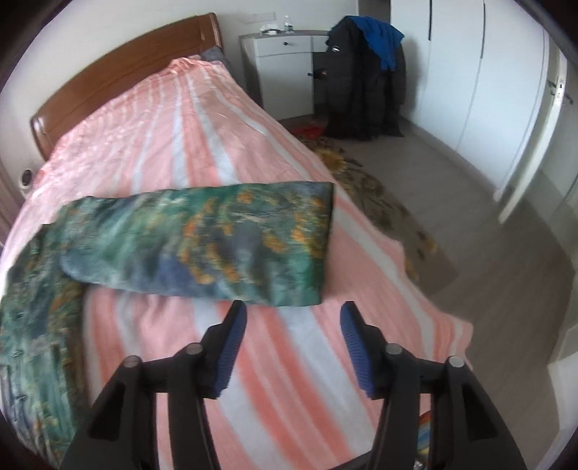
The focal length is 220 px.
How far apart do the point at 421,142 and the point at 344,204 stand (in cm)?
183.3

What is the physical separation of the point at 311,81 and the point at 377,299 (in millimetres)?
1730

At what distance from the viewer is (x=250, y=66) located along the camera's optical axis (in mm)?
1204

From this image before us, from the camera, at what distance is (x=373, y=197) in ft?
3.66

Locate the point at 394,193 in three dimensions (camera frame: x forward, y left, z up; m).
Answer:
(1.137, -0.594, 0.310)

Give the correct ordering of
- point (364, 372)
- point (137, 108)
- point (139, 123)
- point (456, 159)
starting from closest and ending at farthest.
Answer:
point (364, 372), point (139, 123), point (137, 108), point (456, 159)

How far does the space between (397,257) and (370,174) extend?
1.15 meters

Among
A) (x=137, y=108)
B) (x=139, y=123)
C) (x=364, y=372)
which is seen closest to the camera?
(x=364, y=372)

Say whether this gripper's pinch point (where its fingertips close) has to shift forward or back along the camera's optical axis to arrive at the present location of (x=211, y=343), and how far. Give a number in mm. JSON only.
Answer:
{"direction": "back", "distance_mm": 50}

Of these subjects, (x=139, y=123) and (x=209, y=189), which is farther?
(x=139, y=123)

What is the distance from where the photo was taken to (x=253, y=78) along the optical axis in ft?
4.13

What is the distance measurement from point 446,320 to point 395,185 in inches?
46.15

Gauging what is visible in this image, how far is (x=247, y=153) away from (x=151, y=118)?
77.1 centimetres

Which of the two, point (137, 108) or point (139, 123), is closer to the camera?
point (139, 123)

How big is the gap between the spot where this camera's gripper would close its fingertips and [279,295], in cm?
8.0

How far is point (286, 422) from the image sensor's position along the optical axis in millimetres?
149

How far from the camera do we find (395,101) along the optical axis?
4.094 ft

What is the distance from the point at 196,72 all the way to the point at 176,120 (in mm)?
950

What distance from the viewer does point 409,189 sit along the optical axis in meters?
1.15

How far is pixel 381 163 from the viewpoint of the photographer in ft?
4.27

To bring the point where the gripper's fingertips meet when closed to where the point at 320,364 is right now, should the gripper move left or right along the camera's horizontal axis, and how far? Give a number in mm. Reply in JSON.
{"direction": "right", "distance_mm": 27}

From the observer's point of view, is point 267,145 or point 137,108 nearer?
point 267,145

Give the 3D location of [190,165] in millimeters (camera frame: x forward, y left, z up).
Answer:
(359, 186, 153)

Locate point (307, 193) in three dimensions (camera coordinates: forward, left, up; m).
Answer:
(0.262, -0.021, 0.066)

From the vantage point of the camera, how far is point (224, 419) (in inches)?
5.83

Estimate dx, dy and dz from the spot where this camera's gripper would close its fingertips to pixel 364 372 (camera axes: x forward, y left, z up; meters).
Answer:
(-0.058, -0.027, -0.011)

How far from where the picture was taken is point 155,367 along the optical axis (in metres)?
0.07
